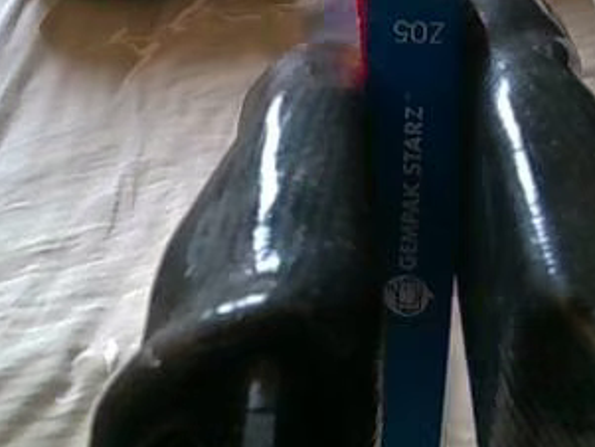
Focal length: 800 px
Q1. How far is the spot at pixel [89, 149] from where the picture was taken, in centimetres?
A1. 67.9 centimetres

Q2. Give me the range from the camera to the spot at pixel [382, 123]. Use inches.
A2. 3.2 inches

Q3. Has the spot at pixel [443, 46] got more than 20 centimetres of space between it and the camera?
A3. no

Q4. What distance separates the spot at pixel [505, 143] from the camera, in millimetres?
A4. 68 millimetres

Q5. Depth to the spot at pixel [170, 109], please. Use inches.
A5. 26.8 inches

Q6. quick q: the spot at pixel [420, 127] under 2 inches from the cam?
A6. no

